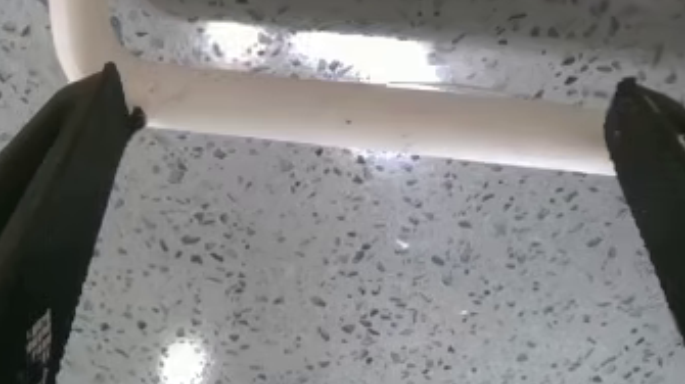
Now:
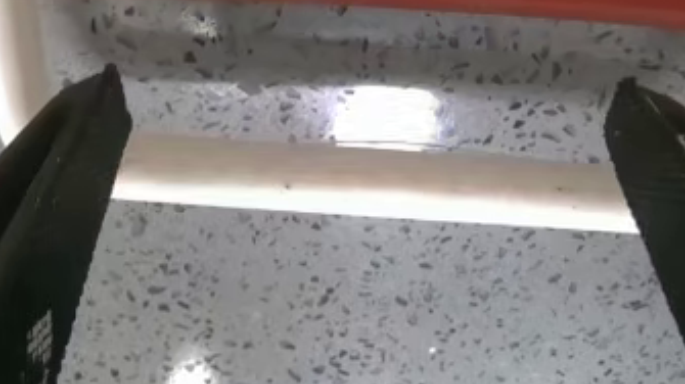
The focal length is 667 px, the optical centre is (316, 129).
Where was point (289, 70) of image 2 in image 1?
[342, 15]
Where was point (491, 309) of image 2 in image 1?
[528, 272]
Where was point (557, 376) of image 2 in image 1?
[588, 344]
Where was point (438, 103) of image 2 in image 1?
[491, 55]
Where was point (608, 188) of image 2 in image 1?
hidden
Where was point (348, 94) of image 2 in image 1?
[401, 42]
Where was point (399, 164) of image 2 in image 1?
[448, 118]
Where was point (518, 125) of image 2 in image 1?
[569, 82]
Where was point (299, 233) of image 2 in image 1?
[340, 186]
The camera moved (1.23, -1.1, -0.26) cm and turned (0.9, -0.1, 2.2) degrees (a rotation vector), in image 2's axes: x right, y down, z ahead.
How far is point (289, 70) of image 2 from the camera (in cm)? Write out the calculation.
Same point in image 1: (342, 15)
Lens distortion: small
Corrected for the turn = (342, 15) rotated by (-0.9, 0.1, -2.2) degrees = (339, 25)
Parallax in x = 339 - 289 = 50 px
Pixels from centre = 339 - 316 = 23 px
Depth = (focal length * move right - pixels from centre * move ahead) / parallax = (667 * 1.23 - 23 * (-0.26)) / 50 = (820.41 - (-5.98)) / 50 = 826.39 / 50 = 16.5 cm
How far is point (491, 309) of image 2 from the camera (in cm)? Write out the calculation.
Same point in image 1: (528, 272)
Lens distortion: small
Corrected for the turn = (528, 272) rotated by (-0.9, 0.1, -2.2) degrees = (536, 275)
Parallax in x = 536 - 491 = 45 px
Pixels from centre = 536 - 316 = 220 px
Depth = (focal length * move right - pixels from centre * move ahead) / parallax = (667 * 1.23 - 220 * (-0.26)) / 45 = (820.41 - (-57.2)) / 45 = 877.61 / 45 = 19.5 cm
